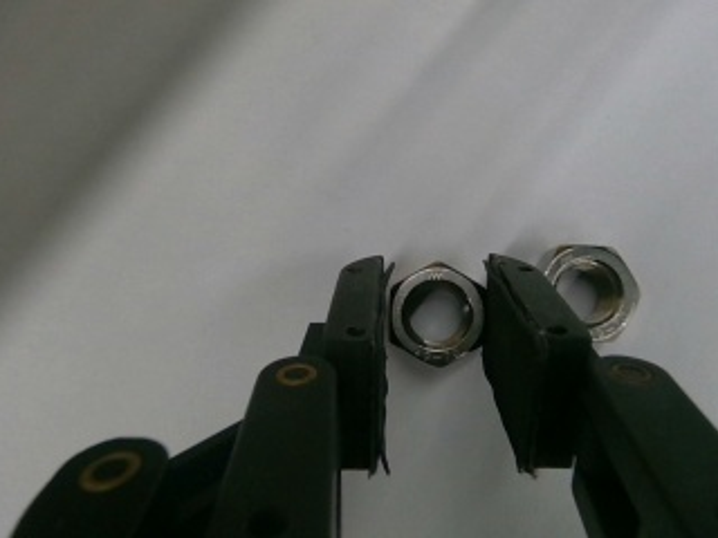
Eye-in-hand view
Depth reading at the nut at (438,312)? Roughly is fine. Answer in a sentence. In camera coordinates, the nut at (438,312) has a depth of 0.10 m.
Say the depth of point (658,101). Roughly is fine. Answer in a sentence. From the lens, point (658,101) is about 0.11 m away.
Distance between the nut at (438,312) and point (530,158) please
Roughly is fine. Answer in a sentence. The distance separating the nut at (438,312) and point (530,158) is roughly 0.05 m.
